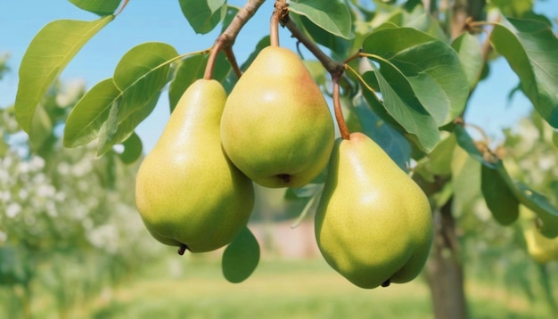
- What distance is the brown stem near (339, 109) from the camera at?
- 55.7 centimetres.
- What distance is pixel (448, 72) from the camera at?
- 56.6 centimetres.
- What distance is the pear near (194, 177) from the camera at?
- 51.8 centimetres.
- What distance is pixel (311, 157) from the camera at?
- 51.6 centimetres.
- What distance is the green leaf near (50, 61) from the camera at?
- 58.1 centimetres.
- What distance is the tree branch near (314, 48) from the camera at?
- 56.7 centimetres.
